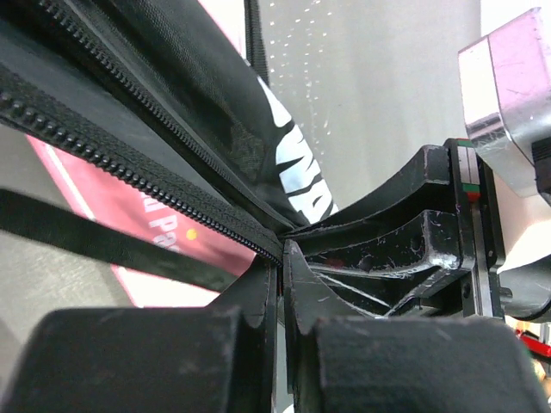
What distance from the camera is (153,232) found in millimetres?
230

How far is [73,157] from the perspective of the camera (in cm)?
20.1

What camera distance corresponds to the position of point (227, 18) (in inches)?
9.75

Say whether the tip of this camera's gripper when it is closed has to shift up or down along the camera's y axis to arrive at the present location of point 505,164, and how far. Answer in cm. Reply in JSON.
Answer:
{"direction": "up", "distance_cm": 3.1}

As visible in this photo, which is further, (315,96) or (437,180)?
(315,96)

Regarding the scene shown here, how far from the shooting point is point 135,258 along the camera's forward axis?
23.2 centimetres

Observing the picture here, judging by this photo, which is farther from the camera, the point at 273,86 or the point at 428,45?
the point at 428,45

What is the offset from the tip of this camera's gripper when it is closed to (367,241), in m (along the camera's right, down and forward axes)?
(0.043, -0.002, 0.022)

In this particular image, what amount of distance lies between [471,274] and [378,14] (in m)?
0.356

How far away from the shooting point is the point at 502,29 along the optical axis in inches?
3.92

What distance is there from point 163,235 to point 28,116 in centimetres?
17.1

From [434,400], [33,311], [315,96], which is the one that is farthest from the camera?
[315,96]

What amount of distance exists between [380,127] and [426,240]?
1.056 ft

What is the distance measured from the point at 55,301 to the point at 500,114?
26.6 centimetres

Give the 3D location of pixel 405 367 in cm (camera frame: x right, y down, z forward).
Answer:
(1.2, 1.5, 3.0)

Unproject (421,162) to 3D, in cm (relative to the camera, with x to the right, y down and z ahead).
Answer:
(6.2, -2.0, 14.7)

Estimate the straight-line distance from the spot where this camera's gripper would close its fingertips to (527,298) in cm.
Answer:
11.4

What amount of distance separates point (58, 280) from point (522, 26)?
27.2cm

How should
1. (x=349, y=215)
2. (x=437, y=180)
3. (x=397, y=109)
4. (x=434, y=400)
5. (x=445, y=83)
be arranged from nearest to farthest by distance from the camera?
(x=434, y=400) → (x=437, y=180) → (x=349, y=215) → (x=397, y=109) → (x=445, y=83)

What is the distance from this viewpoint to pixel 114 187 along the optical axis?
0.699 ft

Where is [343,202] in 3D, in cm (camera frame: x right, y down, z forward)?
(7.6, -0.5, 40.0)

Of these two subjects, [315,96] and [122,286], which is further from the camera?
[315,96]

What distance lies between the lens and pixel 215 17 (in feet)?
0.792

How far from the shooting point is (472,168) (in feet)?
0.469

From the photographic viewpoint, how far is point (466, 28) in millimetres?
514

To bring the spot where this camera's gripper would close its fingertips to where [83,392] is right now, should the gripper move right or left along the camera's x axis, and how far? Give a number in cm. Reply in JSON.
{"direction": "left", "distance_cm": 1.8}

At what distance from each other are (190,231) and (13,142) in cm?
11.8
